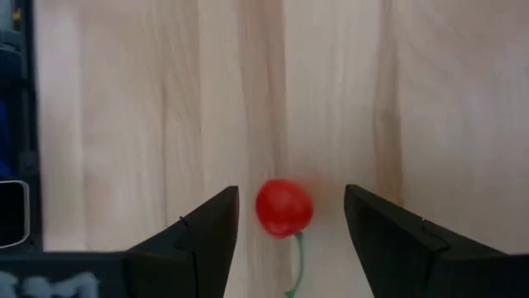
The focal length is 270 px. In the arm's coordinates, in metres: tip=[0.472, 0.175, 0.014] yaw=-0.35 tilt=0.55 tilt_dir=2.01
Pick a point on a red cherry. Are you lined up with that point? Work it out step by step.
Red cherry: pixel (283, 204)
Going straight down, the gripper lands at: (294, 194)
Gap right in the picture: about -0.004 m
Gap up in the picture: about -0.005 m
Picture right, in the arm's axes = (cos(yaw), sin(yaw)) = (cos(-0.35), sin(-0.35)) = (0.939, -0.343)
Picture up, in the arm's axes = (-sin(yaw), cos(yaw)) = (0.343, 0.939)
Move = gap right * picture right + gap up * picture up = -0.004 * (0.939, -0.343) + (-0.005) * (0.343, 0.939) = (-0.005, -0.003) m
New position = tip + move = (0.472, 0.175) + (-0.005, -0.003) = (0.467, 0.172) m
Length of the move = sqrt((-0.005)^2 + (-0.003)^2) = 0.006 m
Lined up (within 0.02 m)? 0.006 < 0.02, so yes
